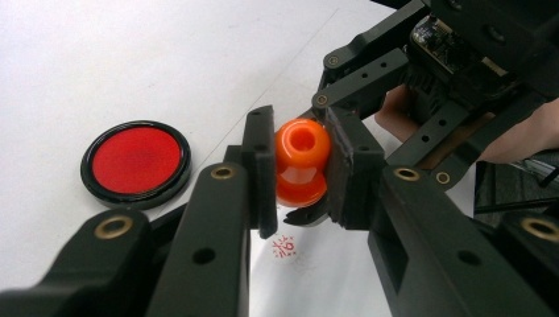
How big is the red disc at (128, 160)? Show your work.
Physical size ≈ 5.4 cm
Edges: (92, 160), (178, 160)
Size in the image = 178 - 92 = 86 px
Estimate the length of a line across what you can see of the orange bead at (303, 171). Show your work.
Physical size ≈ 3.4 cm
Edges: (303, 119), (303, 206)
Size in the image = 206 - 119 = 87 px
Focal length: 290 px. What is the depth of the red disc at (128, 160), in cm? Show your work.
Depth = focal length * physical size / size in the image = 290 * 5.4 / 86 = 18.2 cm
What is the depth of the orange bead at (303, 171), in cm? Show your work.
Depth = focal length * physical size / size in the image = 290 * 3.4 / 87 = 11.3 cm
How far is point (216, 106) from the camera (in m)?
0.250
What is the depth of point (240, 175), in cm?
7.7
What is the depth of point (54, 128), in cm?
21.1
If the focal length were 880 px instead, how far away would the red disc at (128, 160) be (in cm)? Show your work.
Depth = focal length * physical size / size in the image = 880 * 5.4 / 86 = 55.3 cm
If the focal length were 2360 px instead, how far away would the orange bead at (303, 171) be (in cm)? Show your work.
Depth = focal length * physical size / size in the image = 2360 * 3.4 / 87 = 92.2 cm
